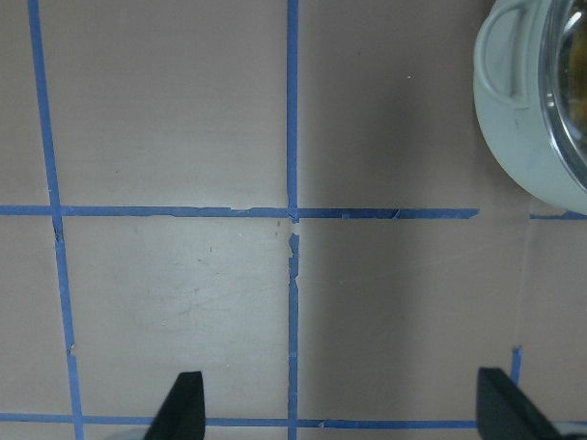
Find the depth of pixel (x=129, y=65). Report lengths in mm. Roughly is fine.
Looking through the camera, pixel (x=129, y=65) is about 422 mm away.
Nearer to camera: pixel (x=5, y=392), or the pot near (x=517, y=131)?
In this photo, of pixel (x=5, y=392) and the pot near (x=517, y=131), the one closer to the camera is the pot near (x=517, y=131).
camera to pixel (x=309, y=292) distance pls
Report lengths in mm. Roughly is fine.
Pixel (x=309, y=292) is at a depth of 464 mm.
Say whether pixel (x=89, y=70) is located less than 700 mm from the camera that shot this.
yes
Give me the direct distance from pixel (x=5, y=392) to the pot near (x=517, y=131). Report lengths in mm. Roughly is fine.
Straight-line distance, pixel (x=5, y=392) to the pot near (x=517, y=131): 576 mm.
Now find how far pixel (x=429, y=10) is from pixel (x=531, y=141). Report lengths in mm. Roughly is fine.
As the crow flies, pixel (x=531, y=141) to pixel (x=429, y=10) is 167 mm.
Which is farther away in this picture, pixel (x=301, y=313) or pixel (x=429, y=10)?
Of pixel (x=301, y=313) and pixel (x=429, y=10), the one farther from the camera is pixel (x=301, y=313).
